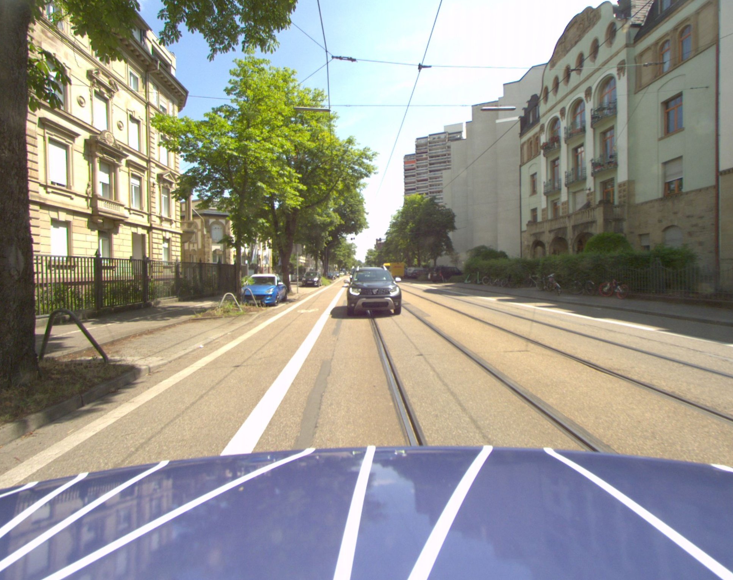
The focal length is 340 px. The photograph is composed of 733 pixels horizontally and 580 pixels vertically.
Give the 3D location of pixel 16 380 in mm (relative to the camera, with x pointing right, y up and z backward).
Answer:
(-4110, -1058, -4169)

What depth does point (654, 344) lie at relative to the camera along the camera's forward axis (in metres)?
7.30

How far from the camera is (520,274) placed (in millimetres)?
24468

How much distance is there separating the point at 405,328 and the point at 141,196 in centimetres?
2248

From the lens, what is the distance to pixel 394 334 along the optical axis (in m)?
8.79

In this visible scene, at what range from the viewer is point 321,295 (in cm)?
2349

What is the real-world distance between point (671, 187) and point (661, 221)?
2227mm

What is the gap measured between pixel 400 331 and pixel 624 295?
1140cm

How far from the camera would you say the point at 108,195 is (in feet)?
66.8

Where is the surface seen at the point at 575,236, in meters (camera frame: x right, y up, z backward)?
(14.81, 3.81, -24.03)

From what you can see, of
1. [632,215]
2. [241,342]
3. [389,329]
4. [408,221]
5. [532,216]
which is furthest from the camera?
[408,221]

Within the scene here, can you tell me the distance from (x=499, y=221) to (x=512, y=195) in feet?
11.2

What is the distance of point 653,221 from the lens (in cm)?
1990

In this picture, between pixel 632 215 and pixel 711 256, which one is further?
pixel 632 215

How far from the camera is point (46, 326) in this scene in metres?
5.17

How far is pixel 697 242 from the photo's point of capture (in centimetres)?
1739

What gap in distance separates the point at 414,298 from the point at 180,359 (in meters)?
13.6

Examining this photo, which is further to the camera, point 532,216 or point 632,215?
point 532,216

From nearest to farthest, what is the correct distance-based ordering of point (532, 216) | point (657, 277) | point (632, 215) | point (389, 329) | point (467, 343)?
point (467, 343) < point (389, 329) < point (657, 277) < point (632, 215) < point (532, 216)

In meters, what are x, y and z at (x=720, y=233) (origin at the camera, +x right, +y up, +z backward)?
(16.93, 2.72, -16.12)

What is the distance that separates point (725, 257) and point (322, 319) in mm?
19014

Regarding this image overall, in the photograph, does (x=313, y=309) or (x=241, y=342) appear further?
(x=313, y=309)

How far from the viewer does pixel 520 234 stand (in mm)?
41413
